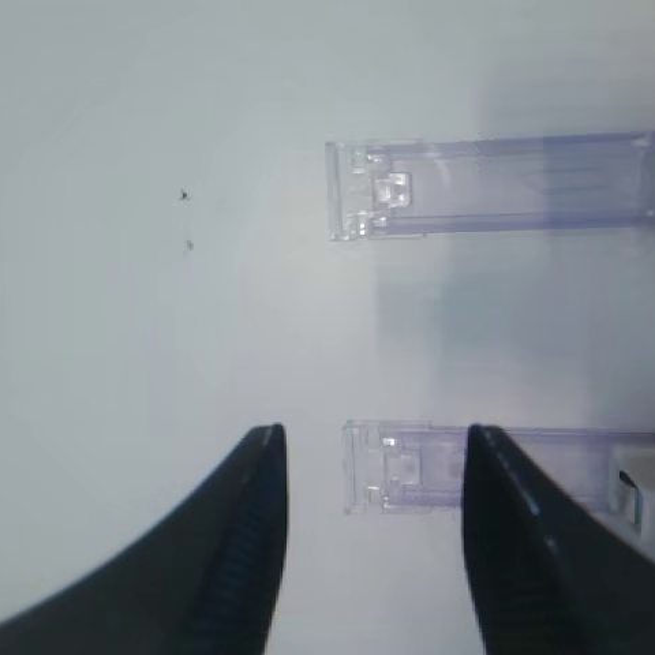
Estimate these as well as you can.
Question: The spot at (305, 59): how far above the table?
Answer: 0.0 cm

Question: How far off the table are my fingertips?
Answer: 15.2 cm

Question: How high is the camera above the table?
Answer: 26.7 cm

